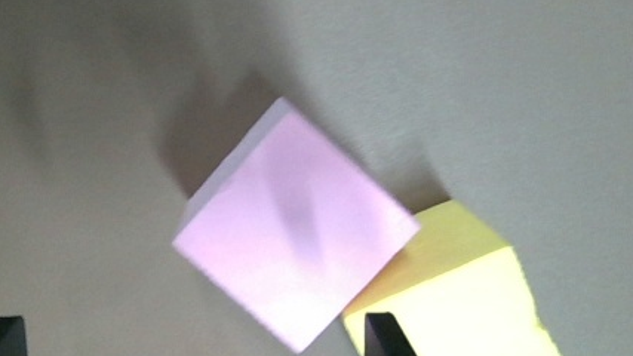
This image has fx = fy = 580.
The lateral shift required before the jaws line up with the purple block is 29 millimetres to the right.
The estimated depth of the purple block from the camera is 195 millimetres.
